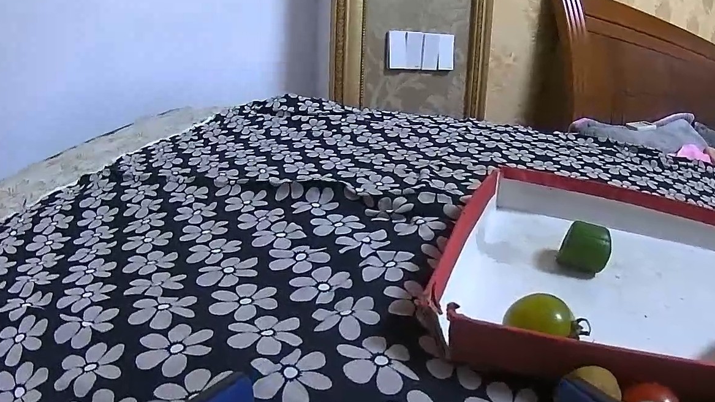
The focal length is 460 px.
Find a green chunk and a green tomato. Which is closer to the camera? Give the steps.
Green chunk: at (587, 247), depth: about 26.7 cm
Green tomato: at (546, 314), depth: about 19.3 cm
Comparison: 19.3 < 26.7
Closer to the camera: green tomato
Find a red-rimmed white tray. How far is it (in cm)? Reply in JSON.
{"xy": [688, 269], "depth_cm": 28.5}
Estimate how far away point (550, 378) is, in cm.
18.9
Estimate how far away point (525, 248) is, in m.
0.30
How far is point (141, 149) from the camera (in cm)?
49.9
